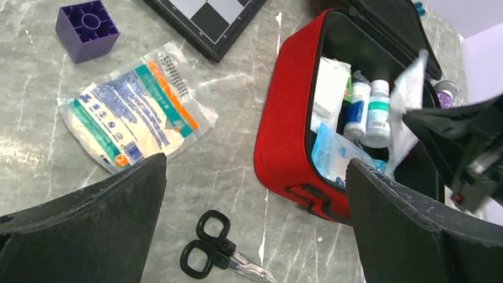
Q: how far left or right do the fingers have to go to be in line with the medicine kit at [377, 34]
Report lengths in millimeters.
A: 146 millimeters right
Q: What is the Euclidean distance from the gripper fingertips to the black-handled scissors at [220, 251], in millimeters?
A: 199 millimeters
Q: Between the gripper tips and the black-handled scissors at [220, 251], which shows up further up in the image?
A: The gripper tips
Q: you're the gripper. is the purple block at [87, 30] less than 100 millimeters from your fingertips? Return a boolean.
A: False
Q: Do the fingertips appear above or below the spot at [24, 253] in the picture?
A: Above
